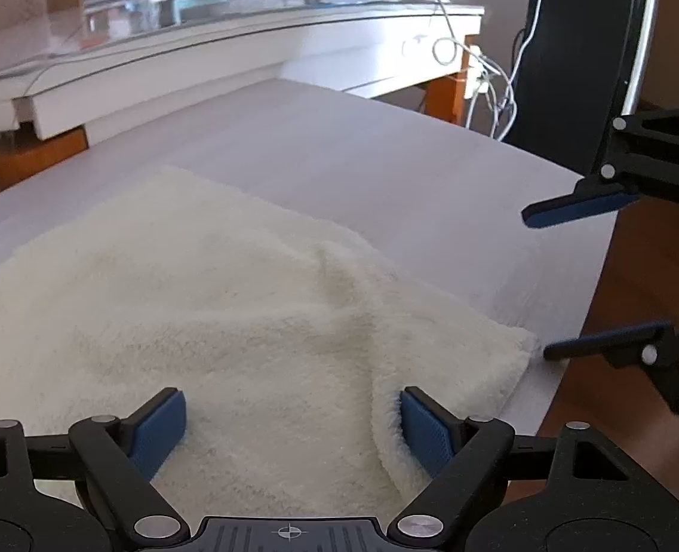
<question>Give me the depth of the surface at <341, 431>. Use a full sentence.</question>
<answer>The z-distance from the camera to the surface at <341, 431> is 157 millimeters.</answer>
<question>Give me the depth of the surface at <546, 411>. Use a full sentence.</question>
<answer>The z-distance from the camera to the surface at <546, 411> is 169 millimeters.</answer>
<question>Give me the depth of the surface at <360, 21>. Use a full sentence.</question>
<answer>The z-distance from the camera to the surface at <360, 21> is 540 millimeters.</answer>
